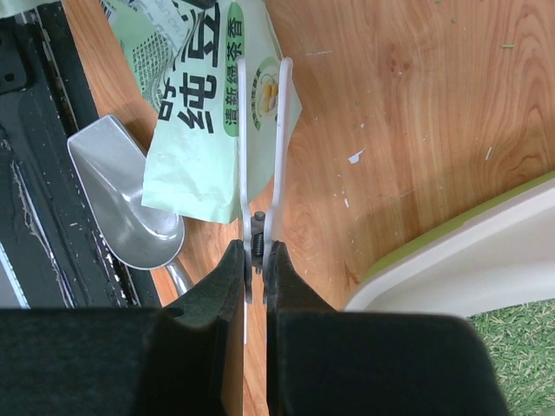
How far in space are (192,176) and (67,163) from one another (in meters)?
0.228

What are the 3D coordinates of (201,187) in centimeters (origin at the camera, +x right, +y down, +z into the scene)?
(-3.9, -1.0, 17.8)

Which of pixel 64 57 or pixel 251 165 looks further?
pixel 64 57

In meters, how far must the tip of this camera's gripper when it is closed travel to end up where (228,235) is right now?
0.189

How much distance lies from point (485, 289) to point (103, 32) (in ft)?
1.180

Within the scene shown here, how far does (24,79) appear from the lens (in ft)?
1.014

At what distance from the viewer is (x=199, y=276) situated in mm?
349

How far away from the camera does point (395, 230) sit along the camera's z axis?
1.027 ft

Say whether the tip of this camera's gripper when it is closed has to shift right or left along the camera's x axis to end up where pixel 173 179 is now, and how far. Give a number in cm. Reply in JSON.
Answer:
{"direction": "left", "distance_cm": 4.8}

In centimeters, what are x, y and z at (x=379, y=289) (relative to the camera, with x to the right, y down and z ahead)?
(7.5, 6.0, 24.1)

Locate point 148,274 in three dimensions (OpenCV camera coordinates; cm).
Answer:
(-13.5, 7.3, 35.9)

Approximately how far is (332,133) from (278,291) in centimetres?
23.1

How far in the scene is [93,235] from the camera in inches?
13.86

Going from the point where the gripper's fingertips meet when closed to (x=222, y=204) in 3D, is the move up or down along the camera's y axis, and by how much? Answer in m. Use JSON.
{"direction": "up", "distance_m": 0.020}

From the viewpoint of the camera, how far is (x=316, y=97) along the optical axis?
291 mm

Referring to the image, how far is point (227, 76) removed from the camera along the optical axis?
15.6 cm

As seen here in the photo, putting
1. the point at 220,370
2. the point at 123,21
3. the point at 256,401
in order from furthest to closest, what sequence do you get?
the point at 256,401
the point at 123,21
the point at 220,370

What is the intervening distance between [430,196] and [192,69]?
0.232 meters

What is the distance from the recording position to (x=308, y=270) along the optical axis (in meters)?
0.333

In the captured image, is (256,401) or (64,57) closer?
(64,57)

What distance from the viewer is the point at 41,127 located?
0.327 meters

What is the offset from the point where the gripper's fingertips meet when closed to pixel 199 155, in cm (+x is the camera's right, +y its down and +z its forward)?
(-3.3, -4.6, 2.7)

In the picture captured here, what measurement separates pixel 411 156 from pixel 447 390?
0.292m

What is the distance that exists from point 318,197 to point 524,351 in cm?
24.1

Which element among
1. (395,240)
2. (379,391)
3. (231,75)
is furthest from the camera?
(395,240)

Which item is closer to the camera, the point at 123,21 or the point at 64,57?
the point at 123,21

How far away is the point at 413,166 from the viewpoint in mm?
297
